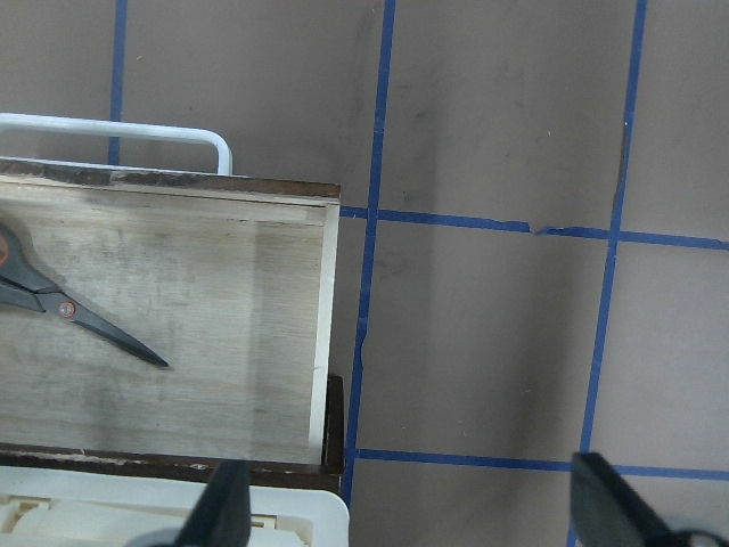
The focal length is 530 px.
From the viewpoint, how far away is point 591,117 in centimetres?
50.3

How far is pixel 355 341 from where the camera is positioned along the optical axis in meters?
0.515

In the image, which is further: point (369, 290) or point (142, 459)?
point (369, 290)

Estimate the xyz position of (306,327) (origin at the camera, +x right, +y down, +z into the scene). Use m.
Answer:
(-0.044, 0.039, 0.392)

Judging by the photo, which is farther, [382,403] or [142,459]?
[382,403]

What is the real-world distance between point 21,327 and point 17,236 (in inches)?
2.60

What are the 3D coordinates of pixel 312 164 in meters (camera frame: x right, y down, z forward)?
(-0.050, -0.104, 0.496)

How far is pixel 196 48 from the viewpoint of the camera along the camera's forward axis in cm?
48.1

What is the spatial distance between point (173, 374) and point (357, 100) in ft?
0.948

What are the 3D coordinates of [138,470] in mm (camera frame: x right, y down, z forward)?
(-131, 112, 304)

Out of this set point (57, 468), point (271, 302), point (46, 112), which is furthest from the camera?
point (46, 112)

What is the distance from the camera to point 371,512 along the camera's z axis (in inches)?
21.05

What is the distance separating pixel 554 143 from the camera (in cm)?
50.3

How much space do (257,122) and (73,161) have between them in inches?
6.83

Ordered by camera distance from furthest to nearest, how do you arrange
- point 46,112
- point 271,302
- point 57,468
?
1. point 46,112
2. point 271,302
3. point 57,468

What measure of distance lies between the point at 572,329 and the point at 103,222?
1.409 feet

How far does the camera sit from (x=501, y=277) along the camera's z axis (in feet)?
1.689

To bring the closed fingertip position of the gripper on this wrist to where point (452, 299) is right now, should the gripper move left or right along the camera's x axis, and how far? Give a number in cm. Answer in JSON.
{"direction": "right", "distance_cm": 7.2}

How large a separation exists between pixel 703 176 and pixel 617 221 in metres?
0.095

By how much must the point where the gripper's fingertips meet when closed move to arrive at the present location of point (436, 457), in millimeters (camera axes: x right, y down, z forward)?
(59, 125, 371)

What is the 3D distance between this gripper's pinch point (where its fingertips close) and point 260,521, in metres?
0.157

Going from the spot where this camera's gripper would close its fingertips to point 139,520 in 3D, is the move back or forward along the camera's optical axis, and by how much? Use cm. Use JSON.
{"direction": "forward", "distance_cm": 11.2}

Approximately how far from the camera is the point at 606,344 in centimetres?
52.7

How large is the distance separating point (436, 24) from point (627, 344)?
36.1cm

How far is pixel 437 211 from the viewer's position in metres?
0.505

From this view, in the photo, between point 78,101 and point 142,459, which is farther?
point 78,101

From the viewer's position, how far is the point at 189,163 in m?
0.491
